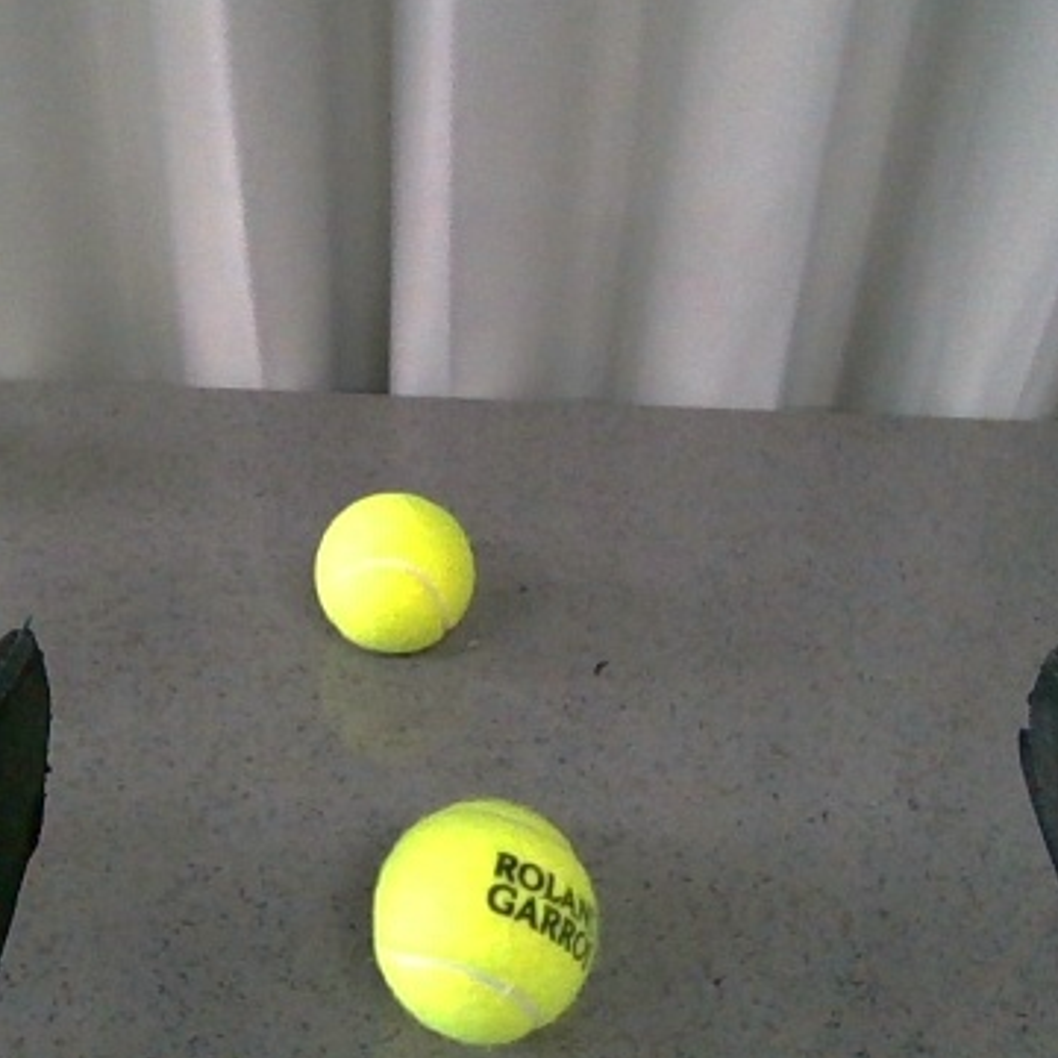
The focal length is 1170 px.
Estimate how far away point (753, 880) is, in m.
0.416
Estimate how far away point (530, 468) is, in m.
0.658
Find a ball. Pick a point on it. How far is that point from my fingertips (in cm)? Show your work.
Where the fingertips would meet: pixel (513, 670), depth ≈ 10.0 cm
Ball: pixel (489, 921), depth ≈ 33.3 cm
Ahead = object depth - fingertip depth = 33.3 - 10.0 = 23.3 cm
Right of the fingertips ≈ 1.1 cm
Down from the fingertips ≈ 12.4 cm
Total distance = √(ahead² + right² + down²) = √(23.3² + 1.1² + 12.4²) = 26.4 cm
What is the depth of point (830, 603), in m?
0.558
